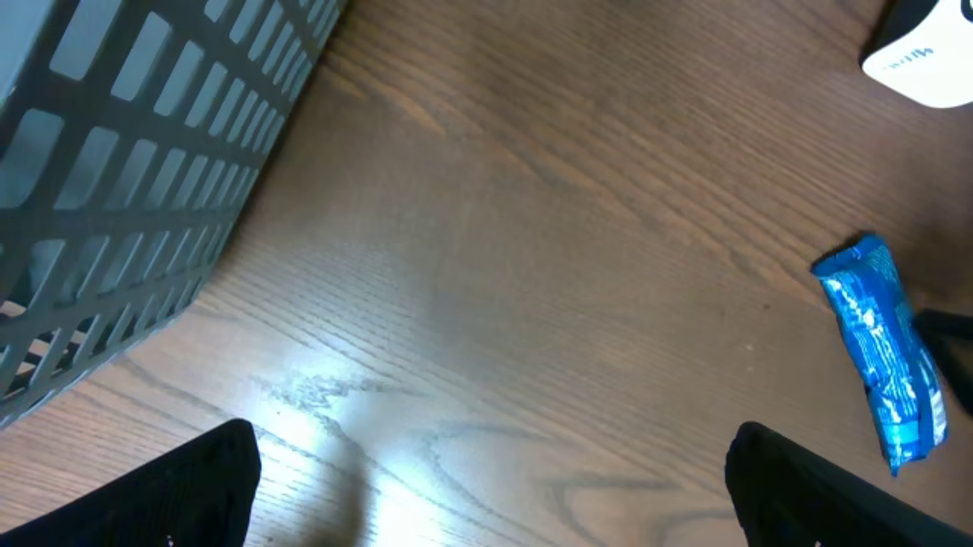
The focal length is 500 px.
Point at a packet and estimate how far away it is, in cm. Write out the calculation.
Position in the image: (885, 353)
Edge pixels: (844, 246), (928, 455)
Size in pixels = sqrt((928 - 844)**2 + (455 - 246)**2) = 225 px
Real size ~ 19.0 cm
Depth = focal length * real size / size in pixels = 500 * 19.0 / 225 = 42.2 cm
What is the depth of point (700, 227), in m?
0.389
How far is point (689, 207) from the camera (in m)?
0.386
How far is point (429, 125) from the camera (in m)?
0.357
